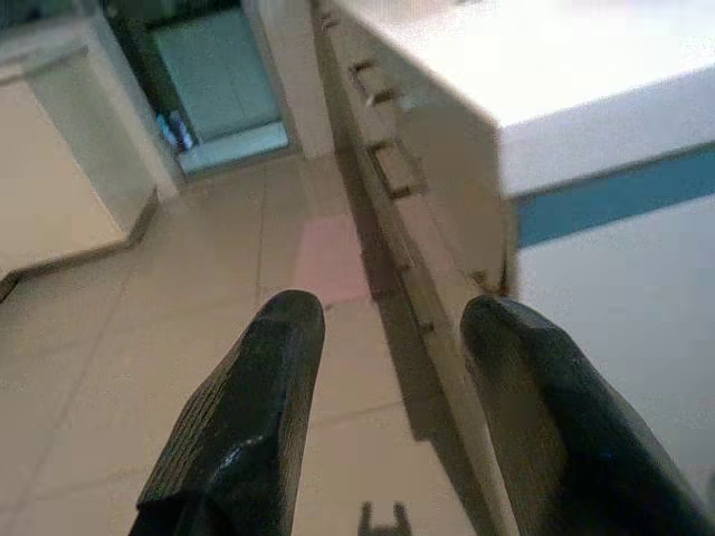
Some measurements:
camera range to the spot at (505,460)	8 cm.
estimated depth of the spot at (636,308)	28 cm.
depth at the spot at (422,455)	87 cm.
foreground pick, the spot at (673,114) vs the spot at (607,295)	The spot at (673,114).
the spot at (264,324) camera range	8 cm.
